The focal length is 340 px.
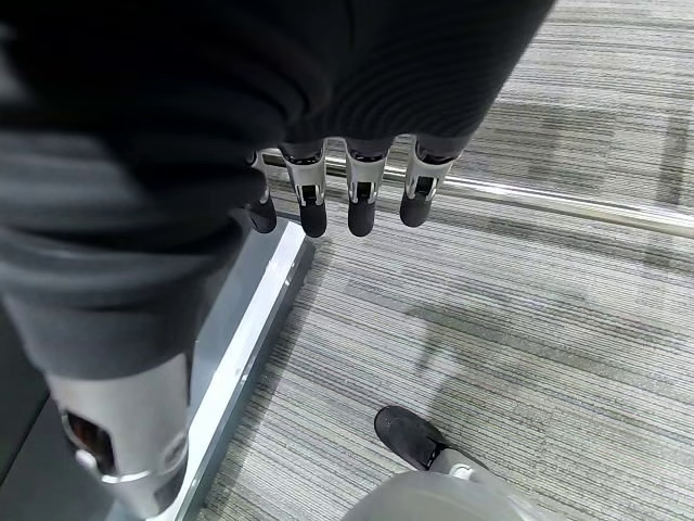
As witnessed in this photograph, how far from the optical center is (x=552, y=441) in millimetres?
504

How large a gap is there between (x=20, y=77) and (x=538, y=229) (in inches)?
26.56

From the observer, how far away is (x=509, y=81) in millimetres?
665

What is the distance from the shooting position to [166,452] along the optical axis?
0.082 m

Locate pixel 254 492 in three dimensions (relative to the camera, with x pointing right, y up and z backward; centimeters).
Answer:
(-13.2, -37.8, -59.9)

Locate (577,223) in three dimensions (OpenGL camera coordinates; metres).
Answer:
(0.415, 0.091, -0.569)

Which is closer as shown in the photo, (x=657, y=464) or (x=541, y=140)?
(x=657, y=464)

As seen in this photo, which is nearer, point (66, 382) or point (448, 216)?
point (66, 382)

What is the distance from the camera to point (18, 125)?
0.040 metres

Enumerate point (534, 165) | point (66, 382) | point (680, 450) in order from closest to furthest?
point (66, 382) < point (680, 450) < point (534, 165)

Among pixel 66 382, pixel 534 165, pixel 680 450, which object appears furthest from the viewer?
pixel 534 165

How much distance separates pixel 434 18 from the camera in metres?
0.051

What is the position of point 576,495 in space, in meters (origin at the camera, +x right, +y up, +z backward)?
(0.352, -0.311, -0.481)

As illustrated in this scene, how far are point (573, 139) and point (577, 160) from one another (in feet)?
0.138

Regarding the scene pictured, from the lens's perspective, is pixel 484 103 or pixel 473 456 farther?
pixel 473 456

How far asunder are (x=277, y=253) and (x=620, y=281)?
0.541 m

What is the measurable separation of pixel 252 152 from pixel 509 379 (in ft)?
1.939

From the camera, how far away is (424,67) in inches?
2.42

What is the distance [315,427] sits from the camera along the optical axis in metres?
0.601

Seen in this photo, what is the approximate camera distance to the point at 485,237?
0.603 m

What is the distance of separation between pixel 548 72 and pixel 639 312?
1.536ft

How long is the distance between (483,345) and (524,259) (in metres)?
0.163

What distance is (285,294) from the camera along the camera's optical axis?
1.789ft
